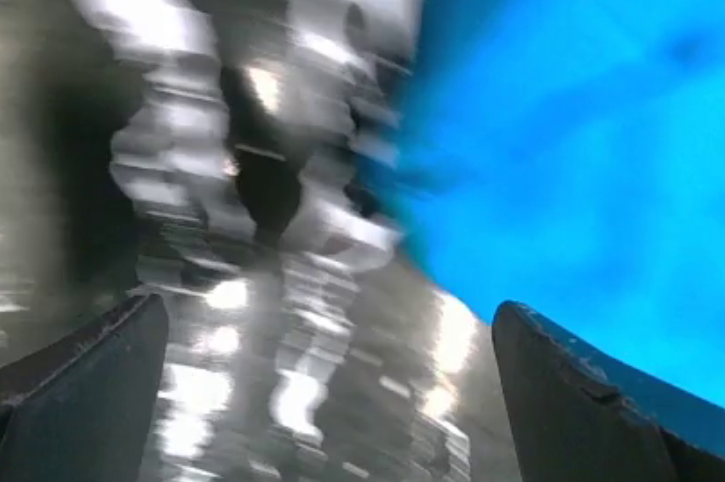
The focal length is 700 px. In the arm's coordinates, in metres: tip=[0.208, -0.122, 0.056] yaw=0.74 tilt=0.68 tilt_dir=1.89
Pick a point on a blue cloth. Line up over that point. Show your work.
Blue cloth: pixel (652, 137)
Spot straight below the gripper: (278, 261)
Gap right in the image ≈ 0.109 m
Gap up in the image ≈ 0.033 m
Image right, in the arm's axes = (cos(yaw), sin(yaw)) = (cos(0.74), sin(0.74)) = (0.738, 0.674)
Image up, in the arm's axes = (-sin(yaw), cos(yaw)) = (-0.674, 0.738)
Move = gap right × image right + gap up × image up = 0.109 × (0.738, 0.674) + 0.033 × (-0.674, 0.738) = (0.058, 0.098) m
Target = tip + move = (0.208, -0.122) + (0.058, 0.098) = (0.266, -0.024) m
Length of the move = √(0.058² + 0.098²) = 0.114 m
Lined up already (within 0.02 m)? 0.114 ≥ 0.02, so no
